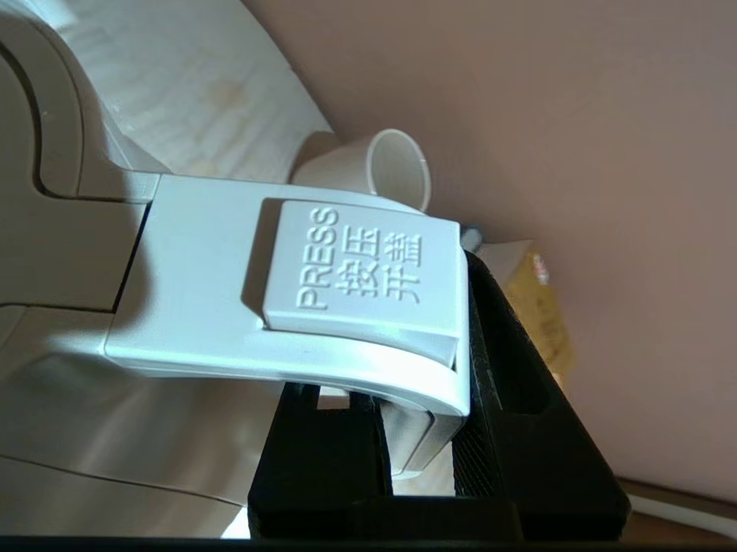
Which one is deeper in the image, the spot at pixel (653, 315) or the spot at pixel (609, 208)?
A: the spot at pixel (609, 208)
B: the spot at pixel (653, 315)
=> B
Identify the one closer to the camera: the spot at pixel (427, 42) or the spot at pixel (655, 48).
A: the spot at pixel (427, 42)
B: the spot at pixel (655, 48)
=> B
Estimate the camera's range to the spot at pixel (358, 96).
A: 0.44m
B: 0.92m
=> A
Tell me how far it is between the spot at pixel (653, 275) and the spot at pixel (427, 42).
A: 0.46m
B: 0.28m
=> B
